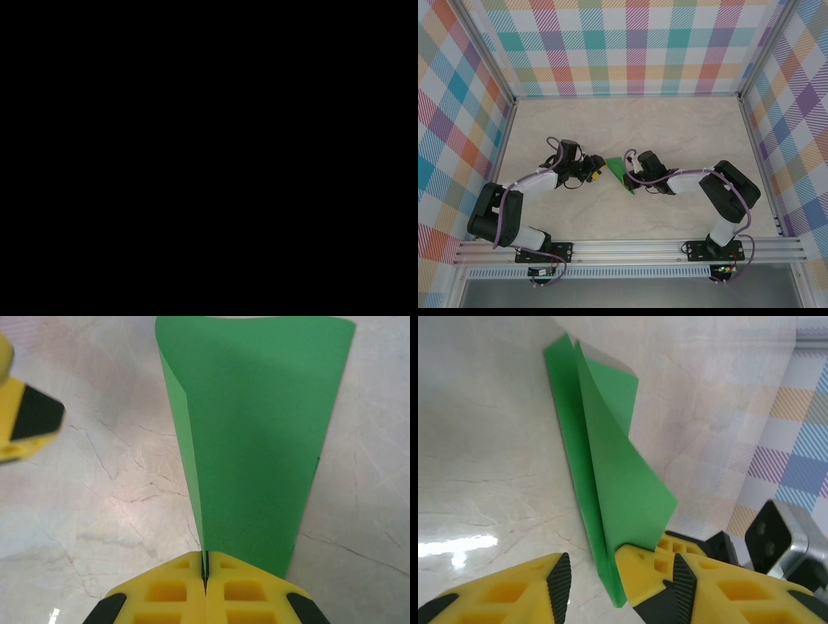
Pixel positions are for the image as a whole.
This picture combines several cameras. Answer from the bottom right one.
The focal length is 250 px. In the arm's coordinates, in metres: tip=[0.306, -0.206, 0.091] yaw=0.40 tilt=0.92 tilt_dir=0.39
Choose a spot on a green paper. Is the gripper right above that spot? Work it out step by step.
Green paper: pixel (604, 482)
Where the gripper would land: (511, 500)
Gap right in the picture ≈ 0.044 m
Gap up in the picture ≈ 0.000 m
Picture right, in the arm's axes = (cos(yaw), sin(yaw)) = (cos(0.40), sin(0.40)) = (0.921, 0.389)
Picture up, in the arm's axes = (-sin(yaw), cos(yaw)) = (-0.389, 0.921)
Move = gap right × picture right + gap up × picture up = 0.044 × (0.921, 0.389) + 0.000 × (-0.389, 0.921) = (0.041, 0.017) m
Goal = tip + move = (0.306, -0.206) + (0.041, 0.017) = (0.347, -0.189) m
Length of the move = √(0.041² + 0.017²) = 0.044 m
Lined up (within 0.02 m)? 0.044 ≥ 0.02, so no
